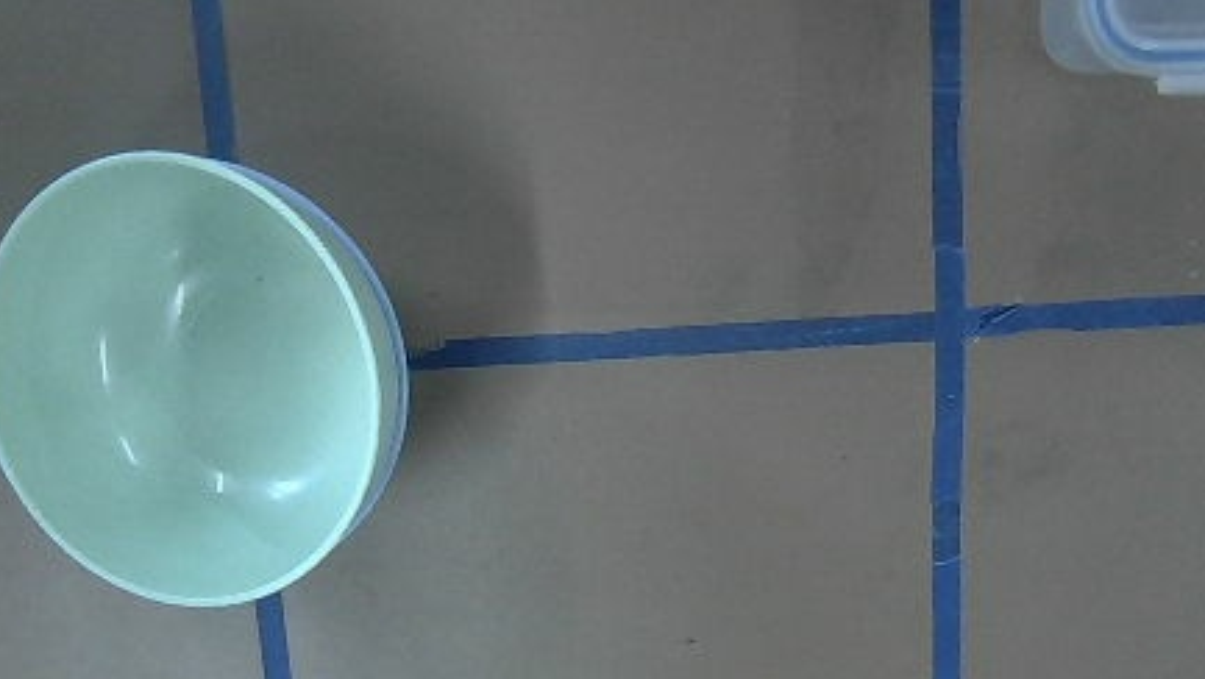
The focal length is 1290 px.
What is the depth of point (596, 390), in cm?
45.5
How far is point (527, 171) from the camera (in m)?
0.439
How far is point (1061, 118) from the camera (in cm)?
43.0
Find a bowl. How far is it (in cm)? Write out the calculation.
Pixel: (190, 352)
Edge pixels: (36, 521), (334, 223)
Apparent span = sqrt((334 - 36)^2 + (521 - 223)^2) = 421 px
Real span: about 13.6 cm
Depth = focal length * real span / apparent span = 1290 * 13.6 / 421 = 41.7 cm
